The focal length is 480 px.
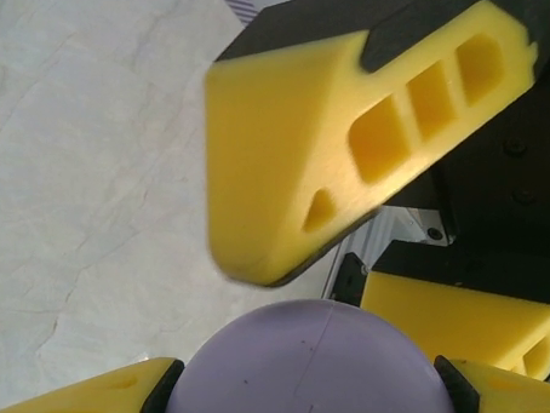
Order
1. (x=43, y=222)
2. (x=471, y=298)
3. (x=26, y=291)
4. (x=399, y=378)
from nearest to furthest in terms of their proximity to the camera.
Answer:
(x=399, y=378), (x=471, y=298), (x=26, y=291), (x=43, y=222)

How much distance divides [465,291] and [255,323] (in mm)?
76

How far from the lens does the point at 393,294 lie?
138 mm

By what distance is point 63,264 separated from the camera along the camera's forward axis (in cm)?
37.6

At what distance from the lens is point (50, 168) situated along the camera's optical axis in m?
0.392

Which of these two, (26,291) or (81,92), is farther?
(81,92)

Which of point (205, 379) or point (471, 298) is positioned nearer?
point (205, 379)

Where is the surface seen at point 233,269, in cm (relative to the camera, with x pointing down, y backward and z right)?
(1.0, -7.6, -0.6)

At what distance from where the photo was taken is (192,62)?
0.548 meters

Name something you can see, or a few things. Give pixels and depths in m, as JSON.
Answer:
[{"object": "round purple charging case", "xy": [308, 400], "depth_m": 0.067}]

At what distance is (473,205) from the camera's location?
140mm

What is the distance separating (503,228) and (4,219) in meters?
0.343

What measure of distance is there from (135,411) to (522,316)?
0.094m

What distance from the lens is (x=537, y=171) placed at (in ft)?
0.392

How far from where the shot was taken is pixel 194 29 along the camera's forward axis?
56.6 cm

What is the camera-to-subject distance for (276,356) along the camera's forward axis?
0.232ft

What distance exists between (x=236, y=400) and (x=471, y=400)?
0.035 metres

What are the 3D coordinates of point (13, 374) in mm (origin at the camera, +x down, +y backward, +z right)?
(114, -330, -175)
